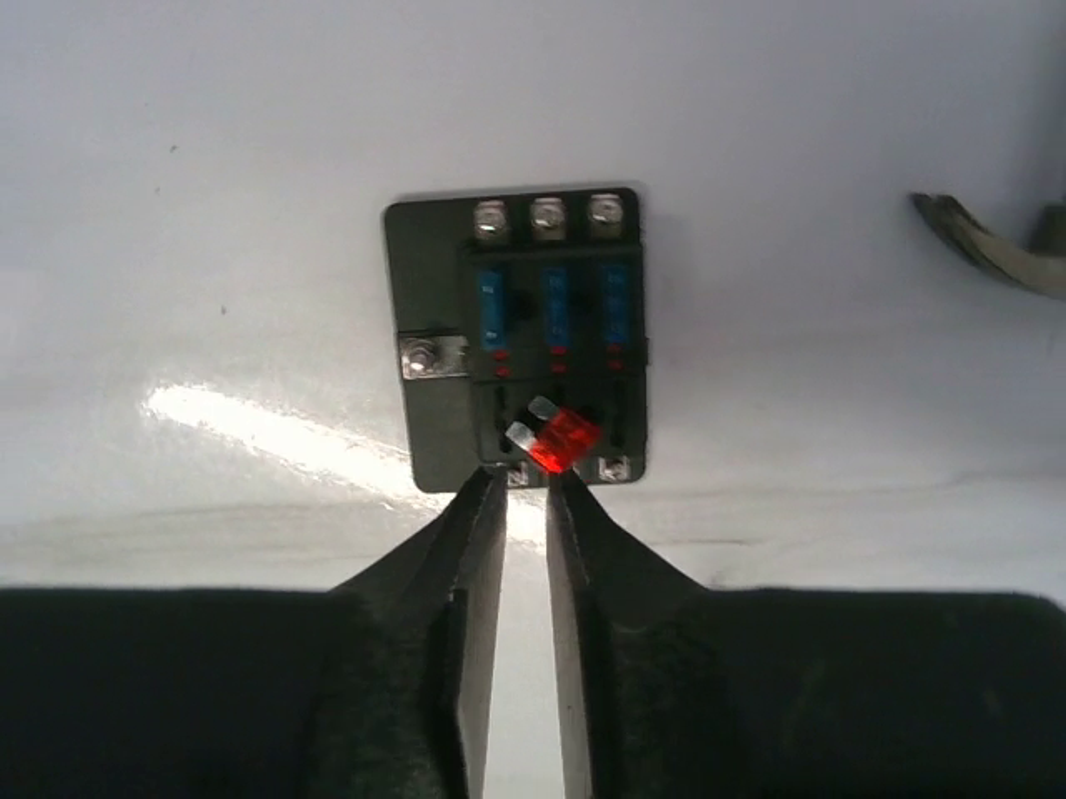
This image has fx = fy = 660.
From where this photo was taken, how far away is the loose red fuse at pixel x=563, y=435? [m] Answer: 0.18 m.
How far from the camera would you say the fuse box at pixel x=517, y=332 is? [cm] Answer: 17 cm.
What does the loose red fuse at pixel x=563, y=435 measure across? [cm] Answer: 2 cm.
